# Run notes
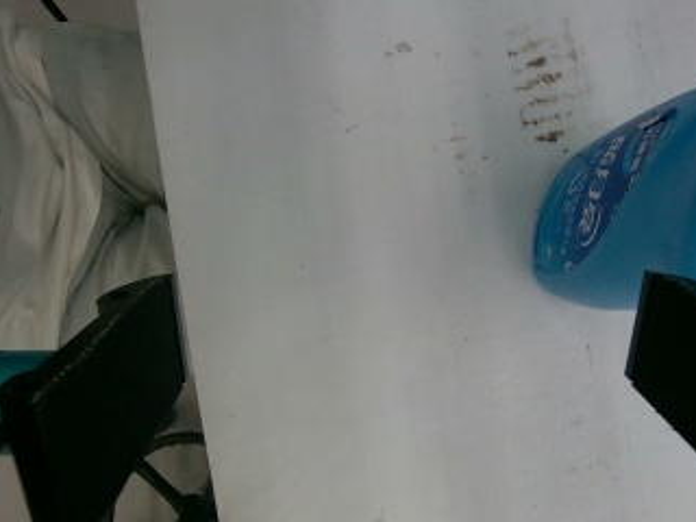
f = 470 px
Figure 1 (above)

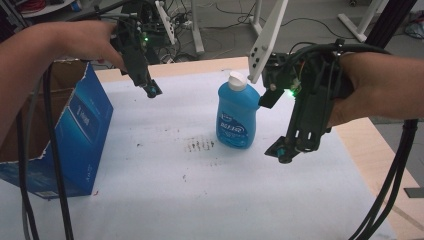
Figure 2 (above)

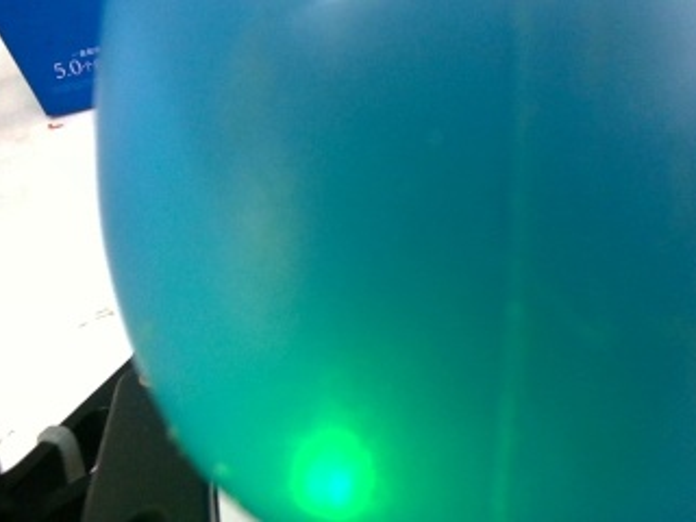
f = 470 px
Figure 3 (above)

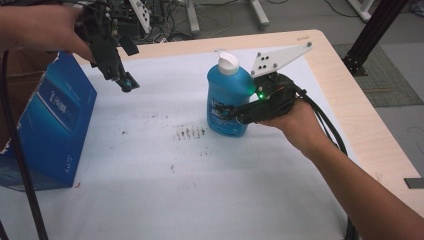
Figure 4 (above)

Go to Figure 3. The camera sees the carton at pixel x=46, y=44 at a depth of 0.306 m.
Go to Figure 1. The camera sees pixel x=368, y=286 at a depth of 0.287 m.
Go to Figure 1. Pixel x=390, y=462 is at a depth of 0.283 m.
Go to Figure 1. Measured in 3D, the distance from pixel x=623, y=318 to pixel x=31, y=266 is 0.430 m.
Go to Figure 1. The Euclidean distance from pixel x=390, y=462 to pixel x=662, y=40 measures 0.297 m.
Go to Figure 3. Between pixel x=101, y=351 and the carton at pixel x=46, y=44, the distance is 0.226 m.
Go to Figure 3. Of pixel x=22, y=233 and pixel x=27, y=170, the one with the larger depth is pixel x=27, y=170.
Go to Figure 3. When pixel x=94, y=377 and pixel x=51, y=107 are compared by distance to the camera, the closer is pixel x=94, y=377.
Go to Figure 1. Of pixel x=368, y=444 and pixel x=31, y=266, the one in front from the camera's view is pixel x=368, y=444.
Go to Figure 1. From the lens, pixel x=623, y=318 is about 0.272 m away.
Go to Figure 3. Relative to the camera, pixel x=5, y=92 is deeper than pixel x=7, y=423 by 0.193 m.
